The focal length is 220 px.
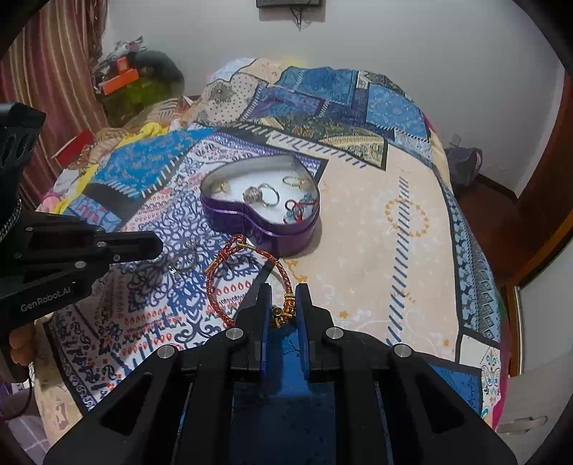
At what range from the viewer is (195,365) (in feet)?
0.212

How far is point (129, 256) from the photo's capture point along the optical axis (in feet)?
0.415

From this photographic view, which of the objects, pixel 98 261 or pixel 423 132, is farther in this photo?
pixel 423 132

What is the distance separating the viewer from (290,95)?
0.547 meters

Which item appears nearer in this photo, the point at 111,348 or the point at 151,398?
the point at 151,398

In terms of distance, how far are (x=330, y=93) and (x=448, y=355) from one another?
726mm

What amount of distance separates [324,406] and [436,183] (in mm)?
310

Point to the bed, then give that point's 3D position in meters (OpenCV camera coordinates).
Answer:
(376, 229), at (0.093, -0.007, 0.197)

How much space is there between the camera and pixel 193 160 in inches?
10.13

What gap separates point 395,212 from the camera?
0.212 m

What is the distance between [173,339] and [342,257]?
139 mm

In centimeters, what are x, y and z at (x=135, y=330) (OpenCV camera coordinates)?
(-10.0, 6.6, 12.1)

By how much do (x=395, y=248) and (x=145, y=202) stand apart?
266mm

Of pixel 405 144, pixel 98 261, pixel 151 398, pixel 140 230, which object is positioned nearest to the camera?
pixel 151 398

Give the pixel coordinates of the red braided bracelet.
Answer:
(222, 272)

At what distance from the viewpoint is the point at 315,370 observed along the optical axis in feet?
0.213

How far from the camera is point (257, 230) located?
162 mm

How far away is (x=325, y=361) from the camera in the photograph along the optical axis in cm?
6.8

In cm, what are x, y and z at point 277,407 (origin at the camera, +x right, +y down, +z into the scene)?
(-0.1, 8.3, 8.3)
